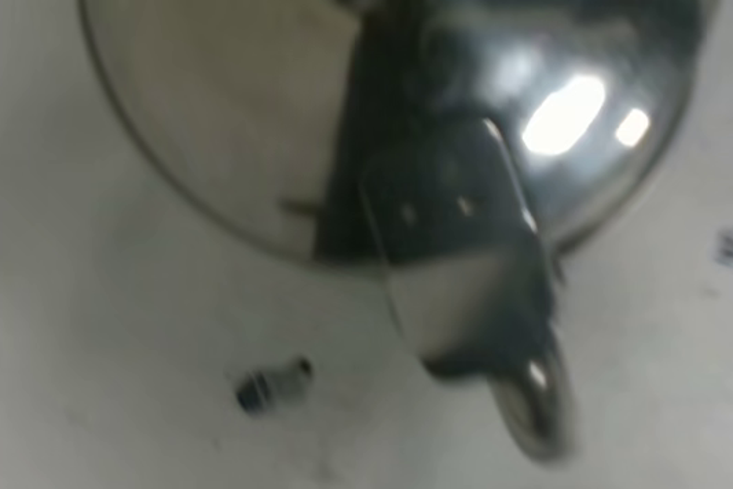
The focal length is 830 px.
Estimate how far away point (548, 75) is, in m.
0.17
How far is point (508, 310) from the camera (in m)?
0.09
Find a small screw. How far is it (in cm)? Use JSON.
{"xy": [275, 386], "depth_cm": 19.9}
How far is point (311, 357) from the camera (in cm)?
19.6
